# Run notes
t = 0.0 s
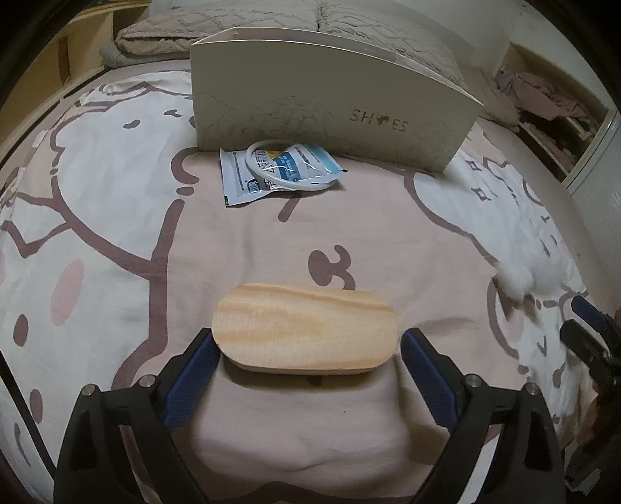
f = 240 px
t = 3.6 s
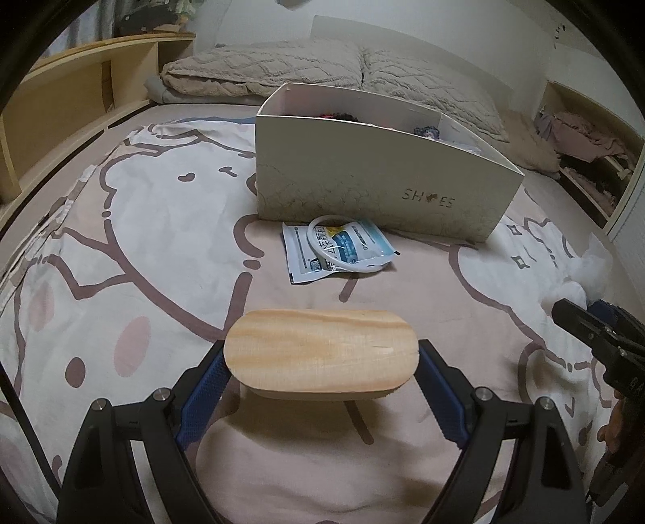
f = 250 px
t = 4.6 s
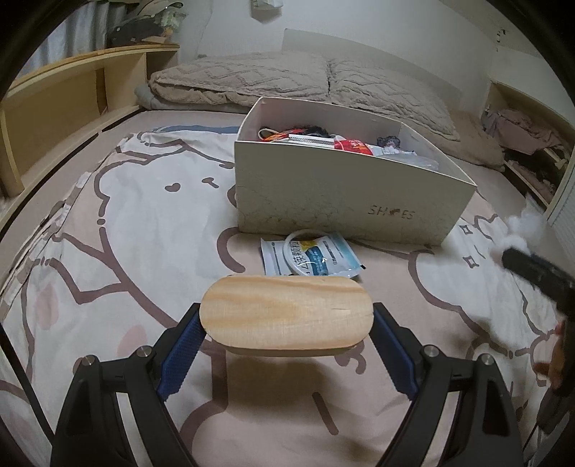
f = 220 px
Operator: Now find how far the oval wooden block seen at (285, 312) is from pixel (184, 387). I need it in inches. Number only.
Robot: 4.2
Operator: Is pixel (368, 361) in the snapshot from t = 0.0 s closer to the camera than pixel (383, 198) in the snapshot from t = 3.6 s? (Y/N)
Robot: Y
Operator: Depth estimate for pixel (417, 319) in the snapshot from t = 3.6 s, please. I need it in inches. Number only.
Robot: 7.4
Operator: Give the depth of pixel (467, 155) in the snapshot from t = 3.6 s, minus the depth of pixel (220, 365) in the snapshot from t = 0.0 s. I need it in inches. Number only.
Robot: 3.5
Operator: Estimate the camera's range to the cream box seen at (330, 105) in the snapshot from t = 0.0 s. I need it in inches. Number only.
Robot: 7.1
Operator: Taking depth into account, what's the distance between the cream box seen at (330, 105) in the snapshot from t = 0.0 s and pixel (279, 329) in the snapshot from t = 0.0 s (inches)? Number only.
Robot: 7.7
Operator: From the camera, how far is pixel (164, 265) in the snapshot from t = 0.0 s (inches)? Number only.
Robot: 4.9
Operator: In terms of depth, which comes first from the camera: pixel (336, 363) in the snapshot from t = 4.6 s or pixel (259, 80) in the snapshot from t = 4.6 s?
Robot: pixel (336, 363) in the snapshot from t = 4.6 s
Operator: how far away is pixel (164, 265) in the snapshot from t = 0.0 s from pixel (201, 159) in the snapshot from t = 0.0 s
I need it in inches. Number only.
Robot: 4.5
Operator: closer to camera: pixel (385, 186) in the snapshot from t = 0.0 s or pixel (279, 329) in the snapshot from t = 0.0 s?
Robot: pixel (279, 329) in the snapshot from t = 0.0 s
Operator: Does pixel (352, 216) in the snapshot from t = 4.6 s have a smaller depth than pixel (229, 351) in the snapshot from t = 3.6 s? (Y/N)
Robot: N
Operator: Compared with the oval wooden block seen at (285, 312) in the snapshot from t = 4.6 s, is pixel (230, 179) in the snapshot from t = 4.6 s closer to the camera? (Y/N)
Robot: N
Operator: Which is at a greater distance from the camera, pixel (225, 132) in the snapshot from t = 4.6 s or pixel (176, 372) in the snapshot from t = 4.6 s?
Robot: pixel (225, 132) in the snapshot from t = 4.6 s
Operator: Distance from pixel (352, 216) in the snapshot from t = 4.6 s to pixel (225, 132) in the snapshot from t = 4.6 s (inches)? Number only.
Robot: 14.7
